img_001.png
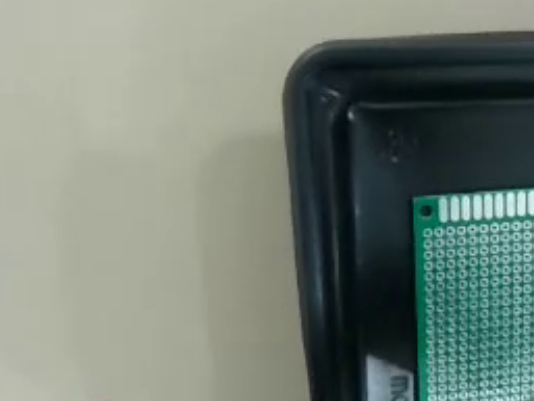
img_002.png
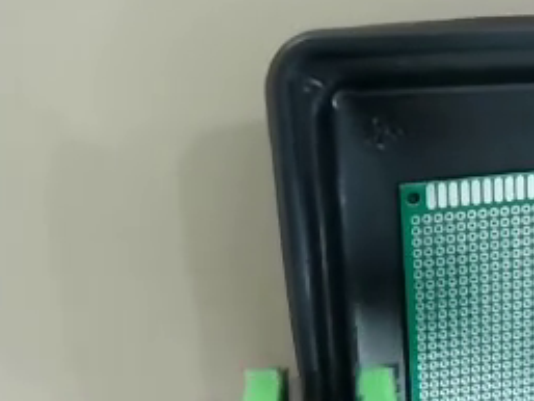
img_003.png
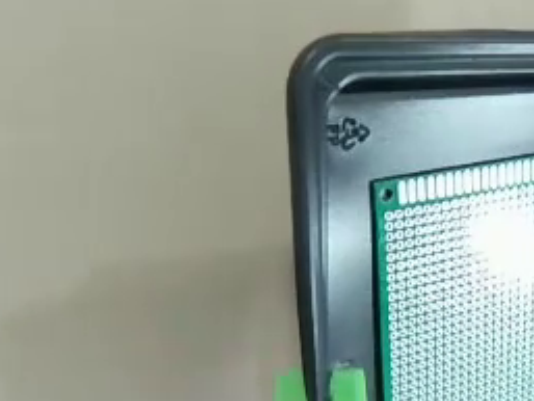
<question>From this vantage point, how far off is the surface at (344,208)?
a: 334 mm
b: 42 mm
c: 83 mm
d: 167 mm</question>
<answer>d: 167 mm</answer>
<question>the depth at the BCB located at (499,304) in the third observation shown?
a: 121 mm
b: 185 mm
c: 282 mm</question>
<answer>b: 185 mm</answer>
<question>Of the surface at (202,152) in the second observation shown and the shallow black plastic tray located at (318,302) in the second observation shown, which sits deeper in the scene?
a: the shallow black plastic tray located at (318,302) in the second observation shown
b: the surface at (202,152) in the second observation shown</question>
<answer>b: the surface at (202,152) in the second observation shown</answer>
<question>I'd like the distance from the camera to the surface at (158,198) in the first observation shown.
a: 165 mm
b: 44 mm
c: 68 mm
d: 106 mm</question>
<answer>a: 165 mm</answer>
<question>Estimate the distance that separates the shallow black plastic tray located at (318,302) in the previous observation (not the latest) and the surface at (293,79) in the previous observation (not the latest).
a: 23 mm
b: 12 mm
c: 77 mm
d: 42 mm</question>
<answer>d: 42 mm</answer>
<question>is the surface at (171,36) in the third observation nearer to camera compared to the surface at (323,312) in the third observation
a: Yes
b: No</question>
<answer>b: No</answer>
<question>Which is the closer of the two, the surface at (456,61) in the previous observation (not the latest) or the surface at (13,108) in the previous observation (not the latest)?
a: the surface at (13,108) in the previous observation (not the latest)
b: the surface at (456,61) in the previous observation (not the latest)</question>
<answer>b: the surface at (456,61) in the previous observation (not the latest)</answer>
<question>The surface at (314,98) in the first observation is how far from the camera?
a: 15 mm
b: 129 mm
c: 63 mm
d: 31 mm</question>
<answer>b: 129 mm</answer>
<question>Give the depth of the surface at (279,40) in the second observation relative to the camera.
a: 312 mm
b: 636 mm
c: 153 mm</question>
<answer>c: 153 mm</answer>
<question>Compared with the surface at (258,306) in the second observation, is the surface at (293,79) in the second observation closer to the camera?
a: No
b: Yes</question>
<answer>b: Yes</answer>
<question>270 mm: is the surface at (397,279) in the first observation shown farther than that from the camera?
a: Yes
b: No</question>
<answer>b: No</answer>
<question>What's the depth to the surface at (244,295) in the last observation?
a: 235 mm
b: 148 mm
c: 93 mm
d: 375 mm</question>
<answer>a: 235 mm</answer>
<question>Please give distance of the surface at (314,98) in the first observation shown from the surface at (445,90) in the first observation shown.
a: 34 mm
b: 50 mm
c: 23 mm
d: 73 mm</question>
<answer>a: 34 mm</answer>
